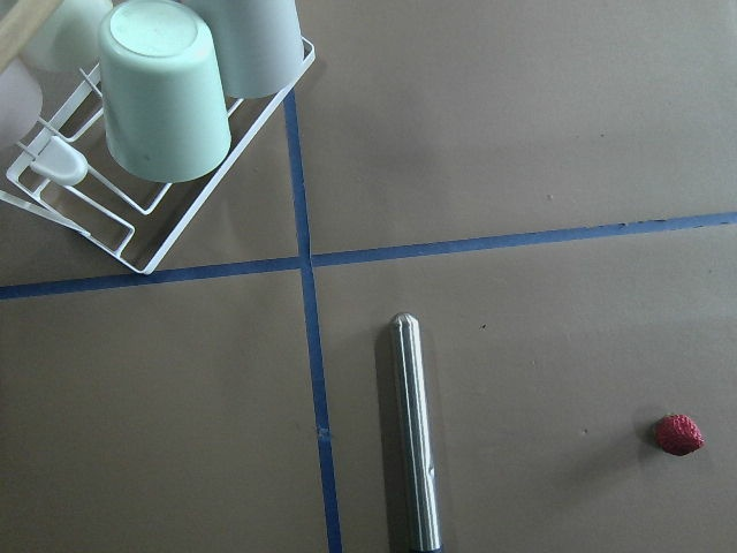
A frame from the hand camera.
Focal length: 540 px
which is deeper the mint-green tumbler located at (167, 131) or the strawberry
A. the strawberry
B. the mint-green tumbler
A
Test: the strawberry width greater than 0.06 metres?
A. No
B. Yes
A
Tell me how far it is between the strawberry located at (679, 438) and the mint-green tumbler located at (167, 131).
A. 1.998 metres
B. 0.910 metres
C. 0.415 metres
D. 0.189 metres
C
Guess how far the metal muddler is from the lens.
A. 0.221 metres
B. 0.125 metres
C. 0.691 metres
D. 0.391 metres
D
